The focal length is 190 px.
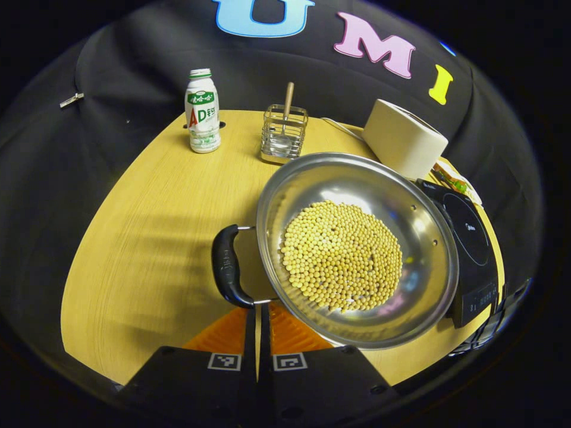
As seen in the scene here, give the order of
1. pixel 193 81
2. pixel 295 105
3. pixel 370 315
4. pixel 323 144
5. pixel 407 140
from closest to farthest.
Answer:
pixel 370 315 → pixel 193 81 → pixel 407 140 → pixel 323 144 → pixel 295 105

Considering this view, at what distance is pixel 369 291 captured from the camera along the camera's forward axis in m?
0.207

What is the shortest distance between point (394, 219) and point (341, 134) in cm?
36.8

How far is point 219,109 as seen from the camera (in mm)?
528

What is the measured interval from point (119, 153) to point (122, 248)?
0.577 meters

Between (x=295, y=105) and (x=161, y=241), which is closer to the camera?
(x=161, y=241)

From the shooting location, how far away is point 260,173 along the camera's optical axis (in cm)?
32.6

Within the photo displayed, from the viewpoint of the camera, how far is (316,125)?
0.528m

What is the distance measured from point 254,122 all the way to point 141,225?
0.426 m

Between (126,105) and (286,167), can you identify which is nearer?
(286,167)

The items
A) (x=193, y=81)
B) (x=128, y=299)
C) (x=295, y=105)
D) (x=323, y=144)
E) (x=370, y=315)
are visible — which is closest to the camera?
(x=128, y=299)

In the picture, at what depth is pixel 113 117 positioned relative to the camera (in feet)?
1.221

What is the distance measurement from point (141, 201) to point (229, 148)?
0.705 feet

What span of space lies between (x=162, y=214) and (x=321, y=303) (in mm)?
248

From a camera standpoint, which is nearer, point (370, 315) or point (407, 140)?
point (370, 315)

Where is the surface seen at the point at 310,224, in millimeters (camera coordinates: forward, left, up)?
(252, -33, -17)

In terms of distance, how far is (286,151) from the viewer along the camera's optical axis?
0.332m

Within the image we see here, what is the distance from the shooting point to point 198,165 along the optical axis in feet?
1.024

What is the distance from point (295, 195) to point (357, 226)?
0.108 meters

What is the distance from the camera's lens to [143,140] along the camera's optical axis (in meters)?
0.503

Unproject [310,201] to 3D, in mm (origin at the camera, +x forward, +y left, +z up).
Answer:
(273, -37, 20)

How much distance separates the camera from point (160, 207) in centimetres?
23.6

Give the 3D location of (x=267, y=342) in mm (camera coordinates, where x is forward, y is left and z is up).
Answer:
(82, 7, -81)
